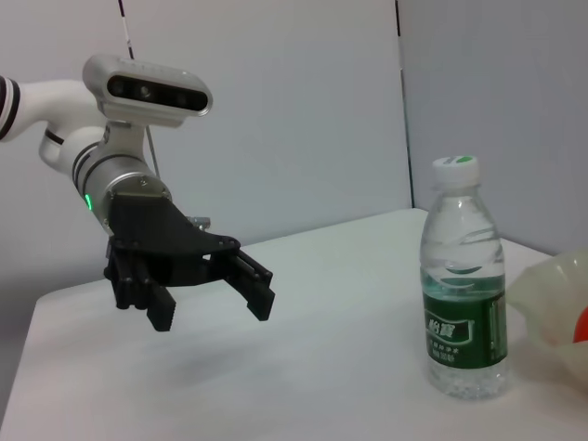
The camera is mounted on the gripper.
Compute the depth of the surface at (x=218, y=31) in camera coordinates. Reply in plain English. The surface at (x=218, y=31) sits 80.9 cm from the camera.
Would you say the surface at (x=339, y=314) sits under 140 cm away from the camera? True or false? true
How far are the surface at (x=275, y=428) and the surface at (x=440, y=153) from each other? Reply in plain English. The distance separating the surface at (x=275, y=428) and the surface at (x=440, y=153) is roughly 55.0 cm.
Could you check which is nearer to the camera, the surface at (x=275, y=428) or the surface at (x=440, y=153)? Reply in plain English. From the camera's viewpoint, the closer of the surface at (x=275, y=428) and the surface at (x=440, y=153) is the surface at (x=275, y=428).
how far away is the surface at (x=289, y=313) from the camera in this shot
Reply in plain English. The distance from the camera to the surface at (x=289, y=313) comes out to 61.7 cm.
